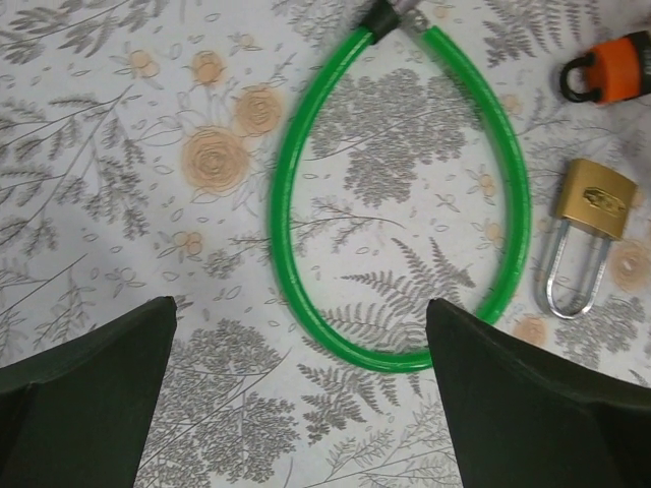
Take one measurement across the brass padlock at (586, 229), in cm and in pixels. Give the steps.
Physical span ~ 11.5 cm
Endpoints: (560, 318), (606, 167)
Span in pixels = sqrt((606 - 560)**2 + (318 - 167)**2) = 158 px
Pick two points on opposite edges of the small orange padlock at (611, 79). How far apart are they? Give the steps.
Physical span ~ 4.2 cm
Endpoints: (601, 44), (617, 101)
Span in pixels = sqrt((617 - 601)**2 + (101 - 44)**2) = 59 px
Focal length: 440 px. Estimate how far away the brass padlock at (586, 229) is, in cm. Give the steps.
Distance from the camera = focal length * physical span / span in pixels = 440 * 11.5 / 158 = 32.0 cm
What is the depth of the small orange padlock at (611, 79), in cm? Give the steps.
Distance from the camera = focal length * physical span / span in pixels = 440 * 4.2 / 59 = 31.3 cm
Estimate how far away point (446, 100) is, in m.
0.301
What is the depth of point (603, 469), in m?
0.061
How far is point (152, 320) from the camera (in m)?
0.126
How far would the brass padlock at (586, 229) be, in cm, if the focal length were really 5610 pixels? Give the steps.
Distance from the camera = focal length * physical span / span in pixels = 5610 * 11.5 / 158 = 408.3 cm
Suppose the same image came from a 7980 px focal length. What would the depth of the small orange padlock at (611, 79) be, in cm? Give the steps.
Distance from the camera = focal length * physical span / span in pixels = 7980 * 4.2 / 59 = 568.1 cm
